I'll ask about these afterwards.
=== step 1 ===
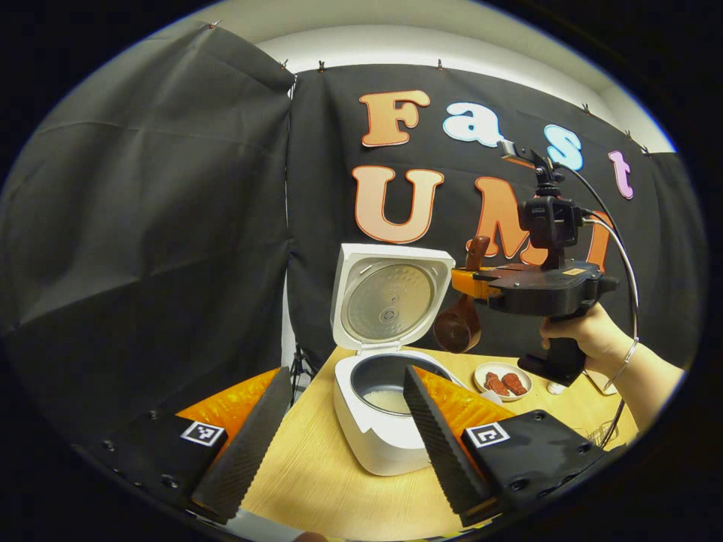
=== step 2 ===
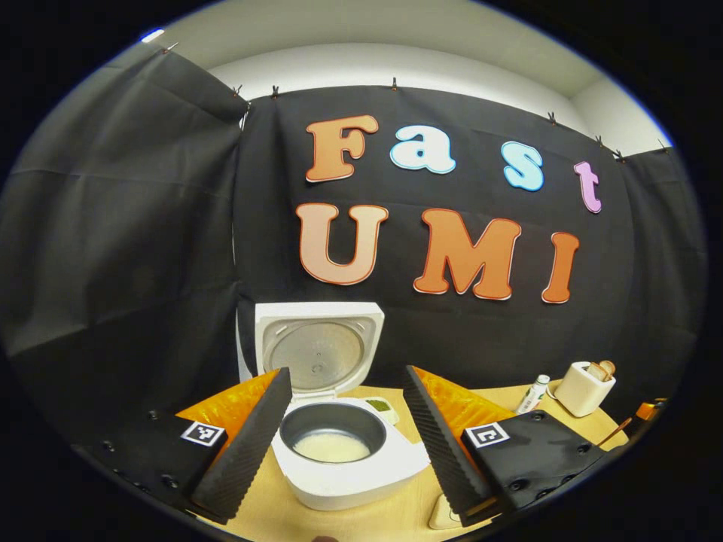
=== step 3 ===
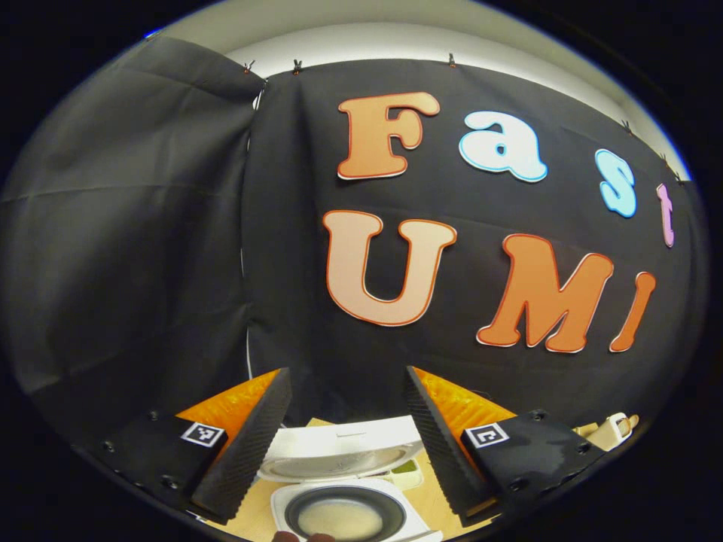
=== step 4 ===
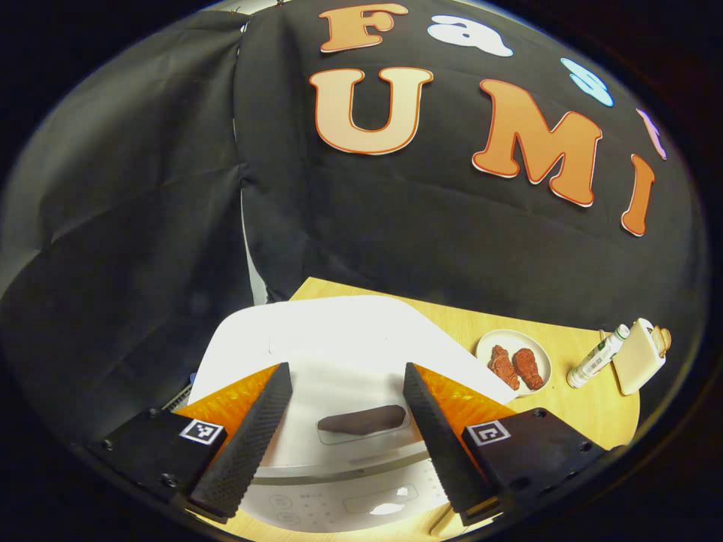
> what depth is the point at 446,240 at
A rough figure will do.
23 inches
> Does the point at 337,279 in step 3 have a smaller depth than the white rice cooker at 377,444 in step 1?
no
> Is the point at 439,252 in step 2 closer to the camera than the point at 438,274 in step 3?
no
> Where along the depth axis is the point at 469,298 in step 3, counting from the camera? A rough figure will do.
20 inches
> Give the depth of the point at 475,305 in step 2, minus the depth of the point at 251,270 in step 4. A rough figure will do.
-5 inches
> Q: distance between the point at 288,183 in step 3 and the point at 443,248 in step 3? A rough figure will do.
19 inches
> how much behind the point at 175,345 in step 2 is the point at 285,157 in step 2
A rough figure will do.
11 inches
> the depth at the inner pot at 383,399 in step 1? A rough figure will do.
19 inches
